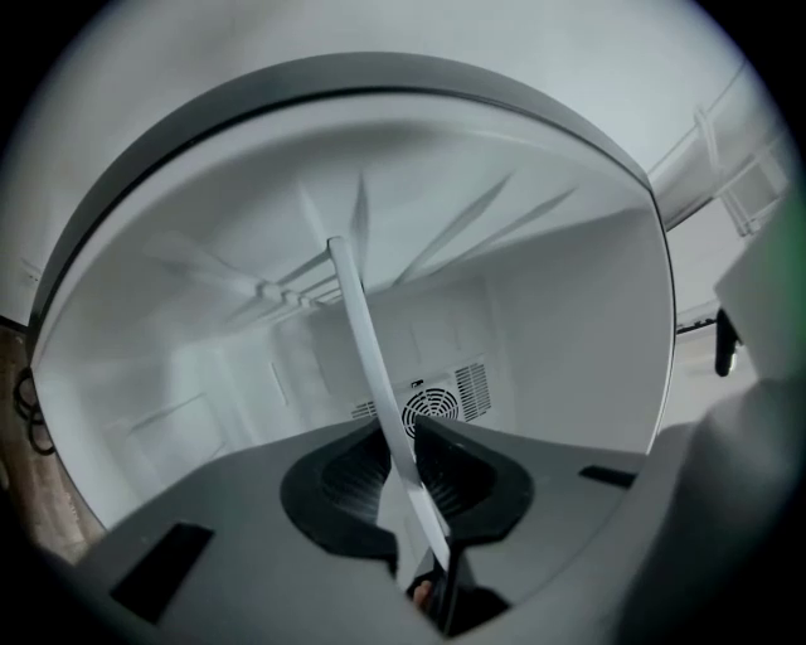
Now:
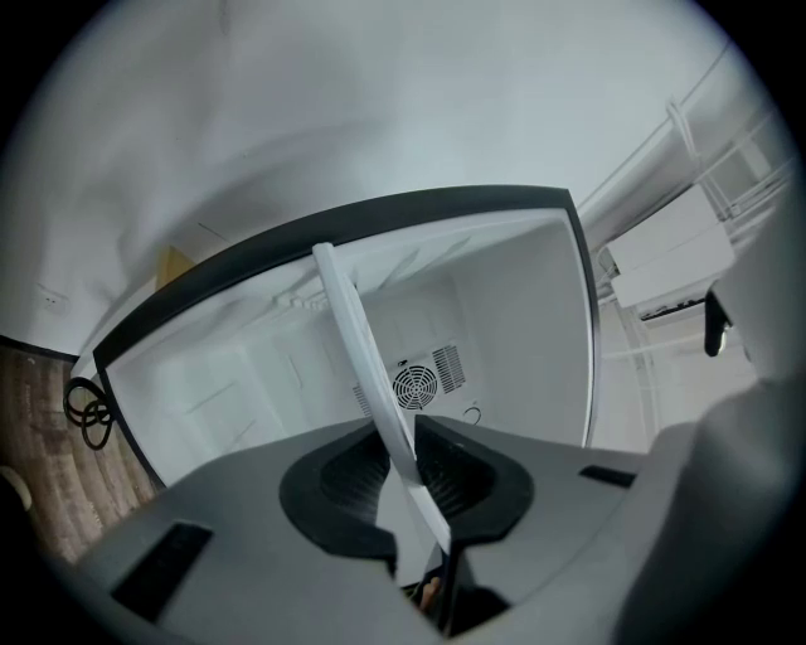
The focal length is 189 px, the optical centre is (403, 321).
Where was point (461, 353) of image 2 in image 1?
[489, 373]
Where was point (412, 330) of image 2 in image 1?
[431, 342]
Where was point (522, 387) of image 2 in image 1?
[565, 417]
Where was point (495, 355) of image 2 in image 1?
[533, 377]
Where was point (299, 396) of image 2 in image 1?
[283, 416]
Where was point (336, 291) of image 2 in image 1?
moved
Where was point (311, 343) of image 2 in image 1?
[301, 351]
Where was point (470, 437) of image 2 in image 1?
on the gripper
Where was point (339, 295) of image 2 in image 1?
moved
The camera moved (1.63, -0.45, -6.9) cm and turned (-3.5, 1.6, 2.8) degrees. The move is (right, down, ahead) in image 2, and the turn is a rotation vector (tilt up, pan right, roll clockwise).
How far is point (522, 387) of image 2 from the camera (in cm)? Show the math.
In image 1: (565, 417)
Lens distortion: too large to triangulate
Depth ≈ 26.1 cm
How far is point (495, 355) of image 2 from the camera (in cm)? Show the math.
In image 1: (533, 377)
Lens distortion: too large to triangulate
Depth ≈ 30.1 cm
